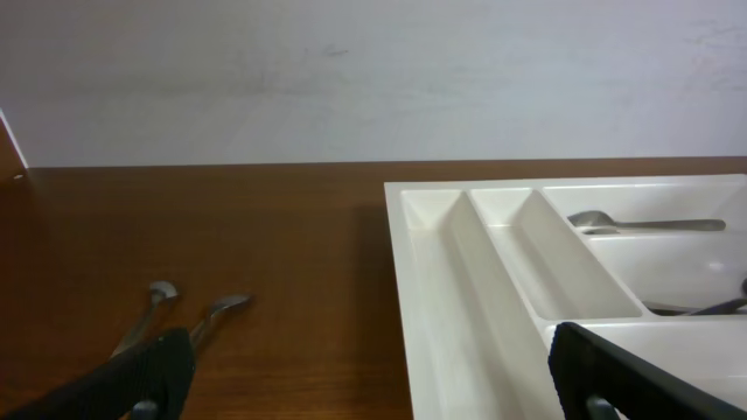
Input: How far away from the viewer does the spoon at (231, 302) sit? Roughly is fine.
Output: ~34 centimeters
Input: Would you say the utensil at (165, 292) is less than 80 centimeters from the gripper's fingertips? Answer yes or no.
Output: yes
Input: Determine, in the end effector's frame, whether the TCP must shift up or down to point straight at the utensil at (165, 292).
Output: down
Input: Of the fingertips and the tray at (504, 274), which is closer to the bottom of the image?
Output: the fingertips
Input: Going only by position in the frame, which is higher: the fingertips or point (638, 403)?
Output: the fingertips
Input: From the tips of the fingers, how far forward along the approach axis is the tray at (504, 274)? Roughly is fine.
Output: ~18 centimeters
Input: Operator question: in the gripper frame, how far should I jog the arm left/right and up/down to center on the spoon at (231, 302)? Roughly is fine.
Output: left: 13 centimeters, then down: 15 centimeters
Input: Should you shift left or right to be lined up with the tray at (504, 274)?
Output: right
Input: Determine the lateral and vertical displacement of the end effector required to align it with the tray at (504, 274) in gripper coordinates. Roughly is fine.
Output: right: 11 centimeters, then down: 11 centimeters
